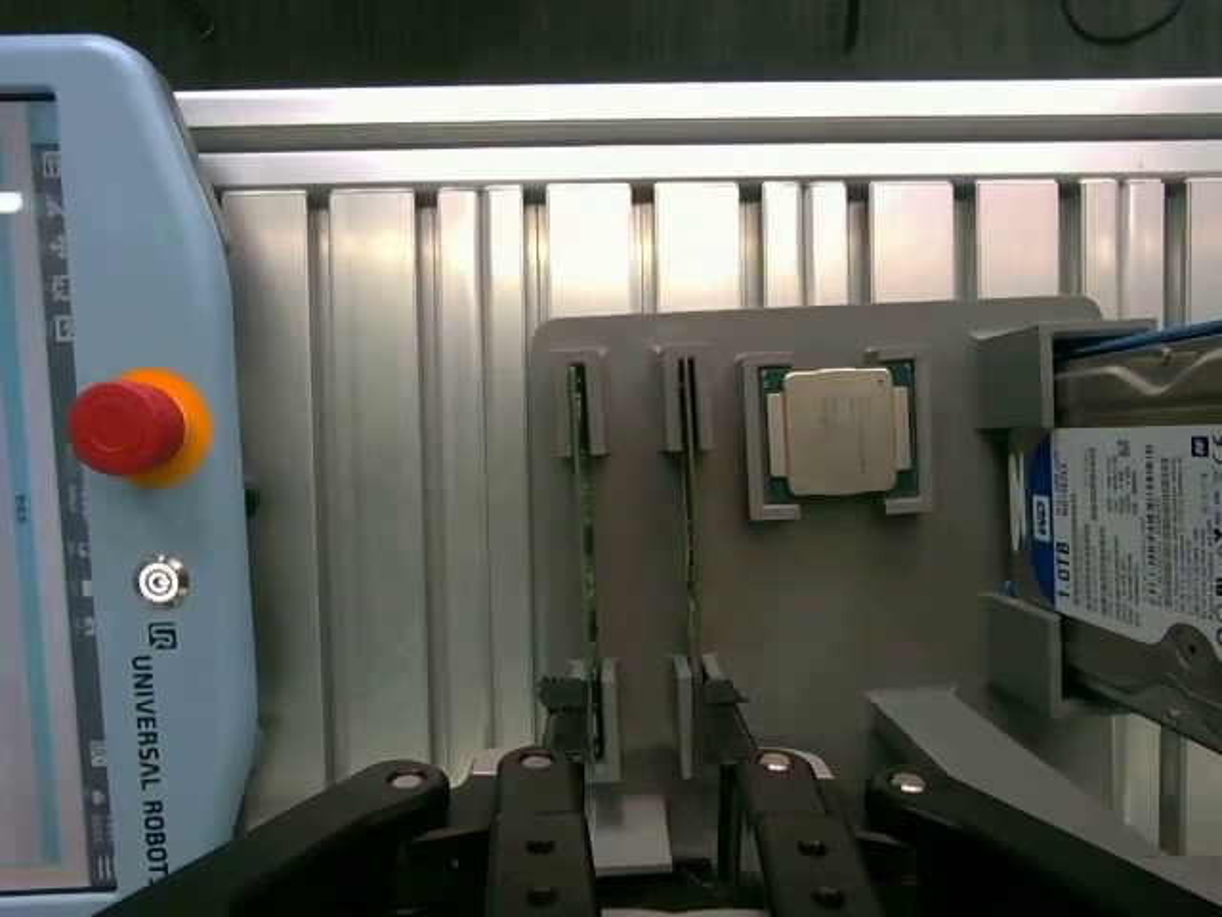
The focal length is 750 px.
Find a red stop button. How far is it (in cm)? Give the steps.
Location: (125, 425)
Opposite edges: (126, 381), (126, 476)
Size in the image = 476 − 381 = 95 px
True size ≈ 2.8 cm
Distance = focal length × true size ÷ size in the image = 750 × 2.8 ÷ 95 = 22.1 cm
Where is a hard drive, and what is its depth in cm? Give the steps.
Location: (1117, 491)
Opposite edges: (1116, 341), (1116, 702)
Size in the image = 702 − 341 = 361 px
True size ≈ 10.5 cm
Distance = focal length × true size ÷ size in the image = 750 × 10.5 ÷ 361 = 21.8 cm
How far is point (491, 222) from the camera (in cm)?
27.6
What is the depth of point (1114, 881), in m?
0.078
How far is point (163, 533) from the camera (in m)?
0.240
